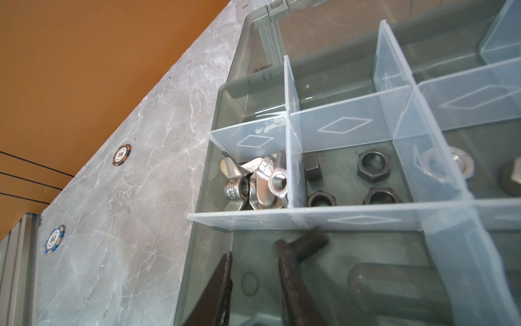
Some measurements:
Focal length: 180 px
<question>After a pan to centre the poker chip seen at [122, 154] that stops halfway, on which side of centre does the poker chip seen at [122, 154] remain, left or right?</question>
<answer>left</answer>
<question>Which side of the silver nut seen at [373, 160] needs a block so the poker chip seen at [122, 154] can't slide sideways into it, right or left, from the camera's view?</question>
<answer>left</answer>
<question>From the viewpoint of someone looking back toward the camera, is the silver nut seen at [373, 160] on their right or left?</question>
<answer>left</answer>
